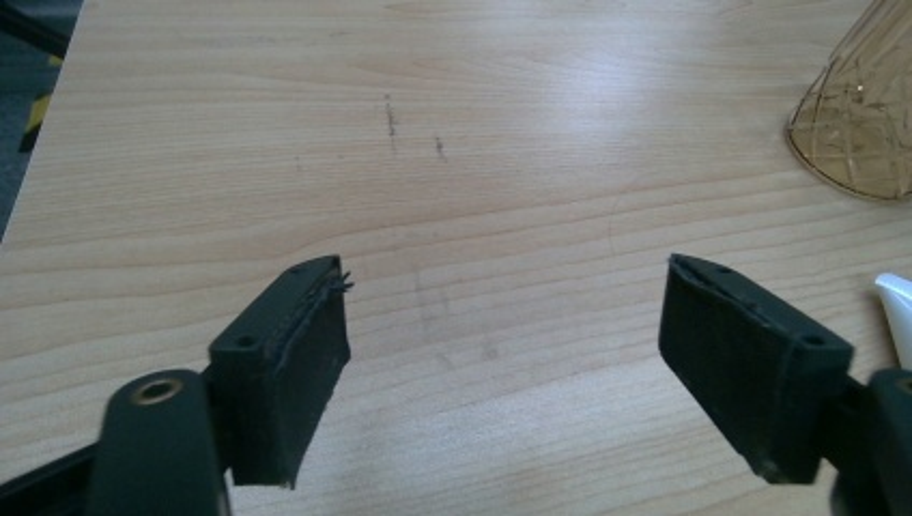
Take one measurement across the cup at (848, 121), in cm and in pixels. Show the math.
True size ≈ 7.5 cm
Edges: (848, 33), (848, 190)
Size in pixels = 190 - 33 = 157 px
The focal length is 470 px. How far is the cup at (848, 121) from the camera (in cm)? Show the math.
Depth = focal length × true size / size in pixels = 470 × 7.5 / 157 = 22.5 cm
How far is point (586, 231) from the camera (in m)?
0.199
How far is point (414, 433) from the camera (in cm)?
14.9
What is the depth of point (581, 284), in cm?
18.4
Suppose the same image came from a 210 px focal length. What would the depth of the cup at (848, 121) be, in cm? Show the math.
Depth = focal length × true size / size in pixels = 210 × 7.5 / 157 = 10.0 cm
